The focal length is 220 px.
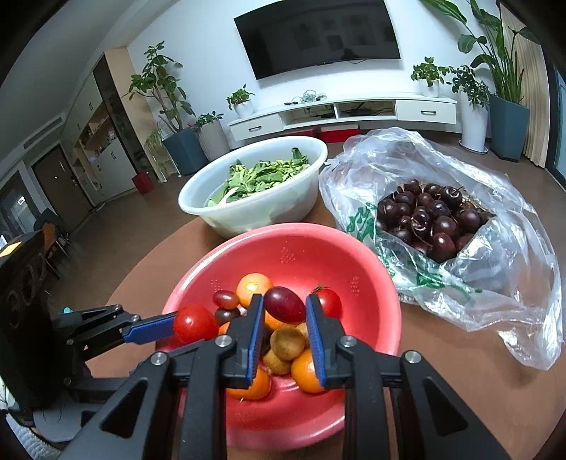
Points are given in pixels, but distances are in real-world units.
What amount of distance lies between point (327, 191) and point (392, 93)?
186.2 cm

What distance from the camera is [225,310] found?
0.648 ft

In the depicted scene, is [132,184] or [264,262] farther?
[132,184]

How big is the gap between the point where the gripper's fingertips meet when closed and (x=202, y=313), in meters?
0.06

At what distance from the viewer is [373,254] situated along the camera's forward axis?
0.16 meters

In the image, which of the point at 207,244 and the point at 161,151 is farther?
the point at 161,151

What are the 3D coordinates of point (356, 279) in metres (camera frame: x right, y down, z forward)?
(0.059, 0.028, 0.169)

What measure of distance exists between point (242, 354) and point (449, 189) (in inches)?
11.22

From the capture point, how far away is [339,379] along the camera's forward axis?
2.47 inches

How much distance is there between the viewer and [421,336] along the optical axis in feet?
0.49

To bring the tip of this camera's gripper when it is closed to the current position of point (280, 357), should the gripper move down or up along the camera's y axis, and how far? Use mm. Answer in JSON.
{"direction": "down", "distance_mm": 45}

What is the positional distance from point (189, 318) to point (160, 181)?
3193 mm

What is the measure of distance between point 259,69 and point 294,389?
2.30 meters

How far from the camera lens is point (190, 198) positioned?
0.31 metres

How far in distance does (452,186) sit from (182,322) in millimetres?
315

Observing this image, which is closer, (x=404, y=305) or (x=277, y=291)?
(x=277, y=291)

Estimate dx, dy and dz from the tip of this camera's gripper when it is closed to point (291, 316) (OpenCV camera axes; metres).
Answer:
(0.003, 0.003, -0.013)

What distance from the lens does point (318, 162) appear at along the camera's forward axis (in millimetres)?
250

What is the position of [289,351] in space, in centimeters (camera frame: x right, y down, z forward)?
(0.4, 7.4, 13.9)

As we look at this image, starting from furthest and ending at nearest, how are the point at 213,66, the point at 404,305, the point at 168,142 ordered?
1. the point at 168,142
2. the point at 213,66
3. the point at 404,305

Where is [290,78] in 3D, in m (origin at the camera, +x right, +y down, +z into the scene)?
(0.060, -1.585, 1.612)

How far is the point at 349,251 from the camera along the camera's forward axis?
173 mm

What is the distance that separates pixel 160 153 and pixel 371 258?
2.98 meters

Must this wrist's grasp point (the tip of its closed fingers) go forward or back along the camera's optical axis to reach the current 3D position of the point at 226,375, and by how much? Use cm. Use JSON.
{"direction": "back", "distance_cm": 6.6}

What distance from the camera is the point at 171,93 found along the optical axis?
172.7cm

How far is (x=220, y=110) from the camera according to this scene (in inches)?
77.61

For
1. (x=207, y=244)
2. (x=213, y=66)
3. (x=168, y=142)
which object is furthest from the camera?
(x=168, y=142)
